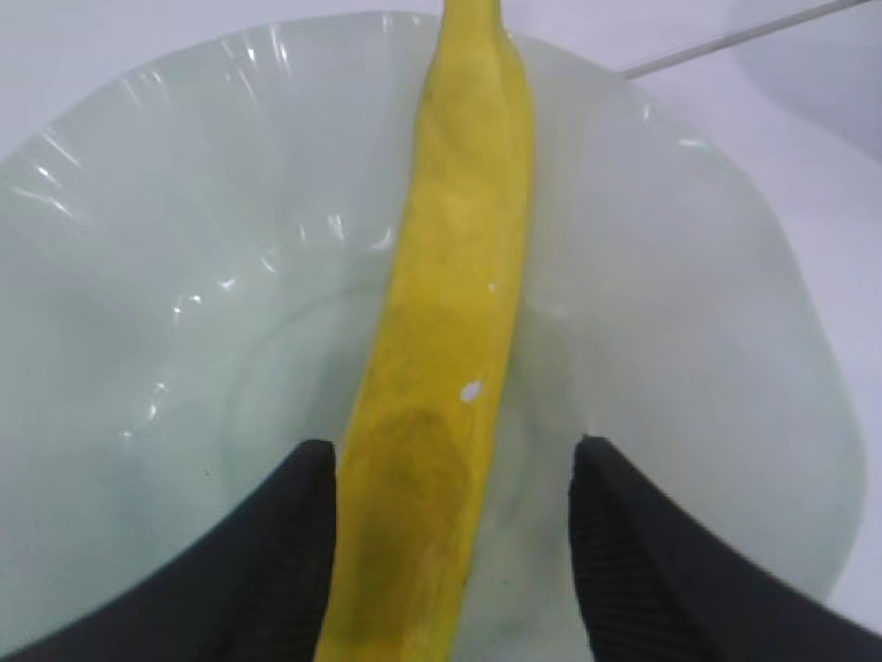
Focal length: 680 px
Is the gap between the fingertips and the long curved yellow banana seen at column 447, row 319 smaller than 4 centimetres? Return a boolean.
false
